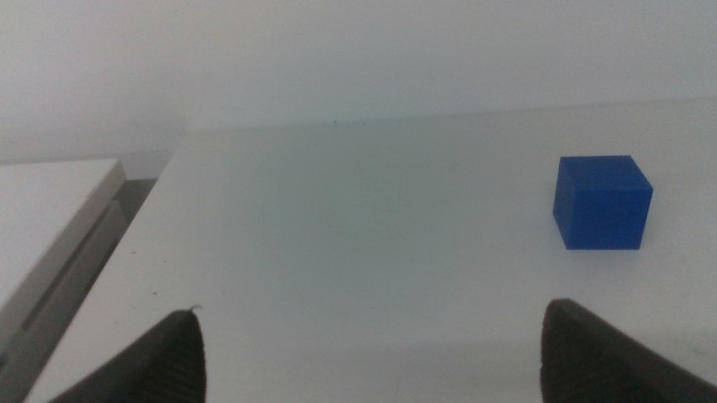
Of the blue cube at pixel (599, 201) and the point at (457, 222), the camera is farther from the point at (457, 222).
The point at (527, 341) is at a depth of 13 inches.
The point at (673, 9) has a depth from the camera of 22 inches.
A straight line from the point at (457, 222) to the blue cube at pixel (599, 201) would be 4 inches long.
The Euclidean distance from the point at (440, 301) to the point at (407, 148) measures 9 inches.
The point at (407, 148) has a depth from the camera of 22 inches.
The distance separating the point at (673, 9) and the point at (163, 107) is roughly 22 inches.
